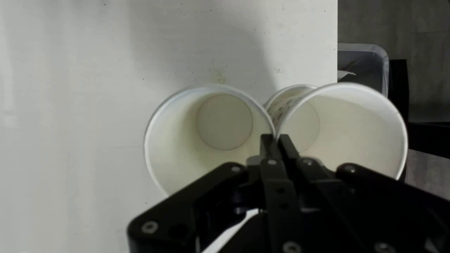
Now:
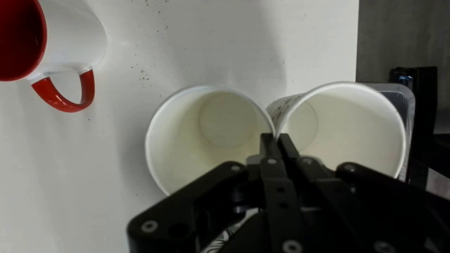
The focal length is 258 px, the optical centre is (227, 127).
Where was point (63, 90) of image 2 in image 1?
out of view
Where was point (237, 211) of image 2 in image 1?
on the gripper
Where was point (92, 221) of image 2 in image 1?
[99, 106]
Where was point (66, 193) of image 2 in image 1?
[78, 79]
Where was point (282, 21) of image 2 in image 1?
out of view
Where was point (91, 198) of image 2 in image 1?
[101, 83]
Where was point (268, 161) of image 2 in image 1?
on the gripper
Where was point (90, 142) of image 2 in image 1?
[106, 29]
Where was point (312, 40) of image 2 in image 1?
out of view
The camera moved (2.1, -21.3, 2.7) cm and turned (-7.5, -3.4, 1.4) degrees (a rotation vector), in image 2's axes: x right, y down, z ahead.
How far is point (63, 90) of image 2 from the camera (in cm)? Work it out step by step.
Match in image 1: out of view, so can't triangulate
Depth ≈ 33.3 cm
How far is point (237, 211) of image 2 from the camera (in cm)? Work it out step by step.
Match in image 1: it moves with the camera, so can't triangulate
Depth ≈ 12.3 cm
